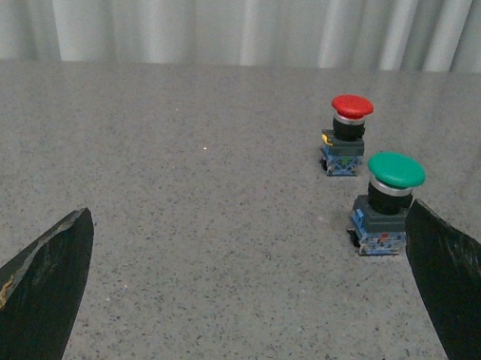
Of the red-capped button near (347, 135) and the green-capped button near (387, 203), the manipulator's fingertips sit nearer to the green-capped button.
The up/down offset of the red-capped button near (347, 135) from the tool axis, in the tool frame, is 4.4 inches down.
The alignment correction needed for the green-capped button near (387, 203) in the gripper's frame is 4.7 inches right and 4.1 inches down.
